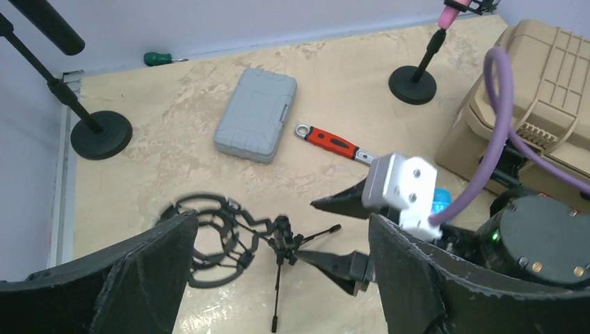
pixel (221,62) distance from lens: 27.5in
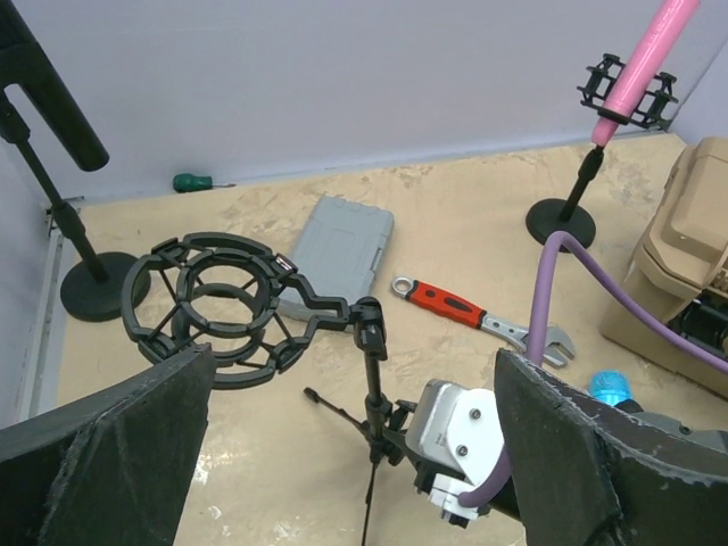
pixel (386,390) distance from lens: 23.1in
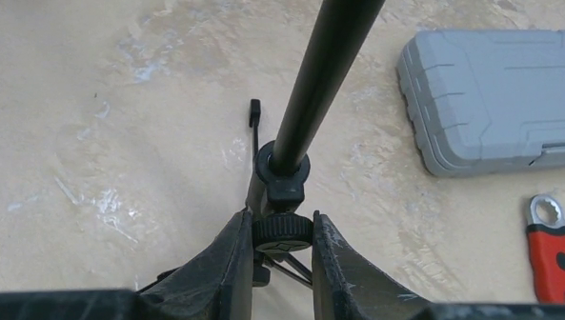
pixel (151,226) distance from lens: 11.0in
